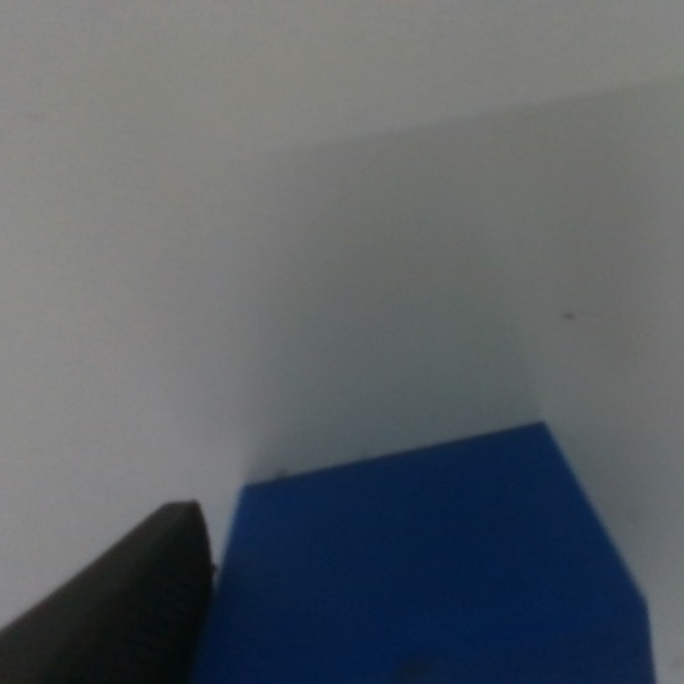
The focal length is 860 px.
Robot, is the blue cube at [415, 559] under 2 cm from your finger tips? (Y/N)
Y.

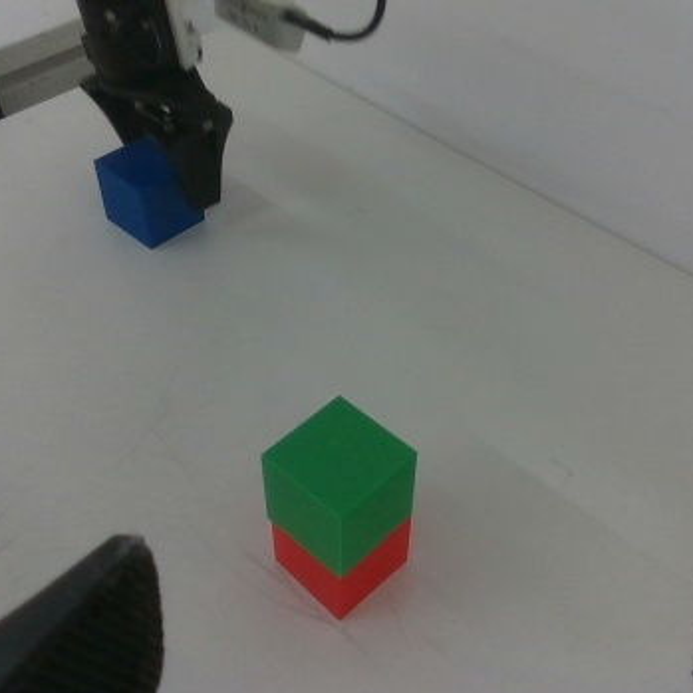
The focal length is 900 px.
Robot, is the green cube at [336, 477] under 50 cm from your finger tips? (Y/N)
Y.

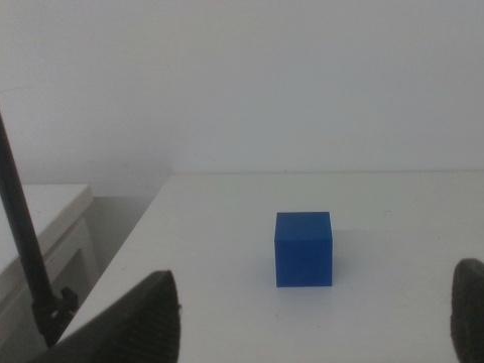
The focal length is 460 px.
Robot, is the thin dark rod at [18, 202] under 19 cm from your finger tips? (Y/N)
N.

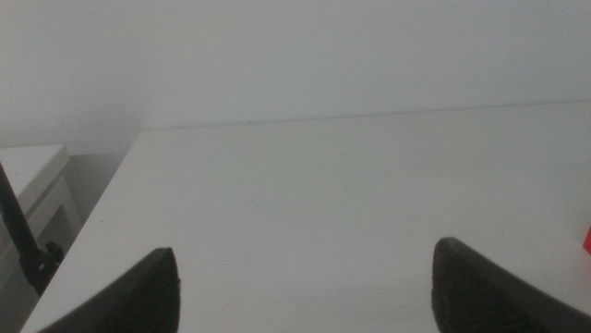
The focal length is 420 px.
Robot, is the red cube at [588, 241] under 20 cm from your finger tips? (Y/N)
N.

